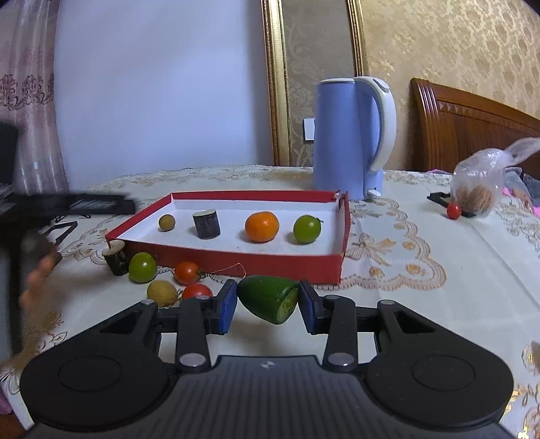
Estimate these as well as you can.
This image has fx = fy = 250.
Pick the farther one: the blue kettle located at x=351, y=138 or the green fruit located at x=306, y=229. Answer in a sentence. That's the blue kettle.
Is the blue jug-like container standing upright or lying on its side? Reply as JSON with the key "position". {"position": "upright"}
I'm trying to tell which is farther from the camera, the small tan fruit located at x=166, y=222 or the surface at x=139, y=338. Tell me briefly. The small tan fruit located at x=166, y=222, I'd say.
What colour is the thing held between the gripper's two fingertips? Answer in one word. Green
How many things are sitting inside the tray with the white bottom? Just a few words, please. Four things
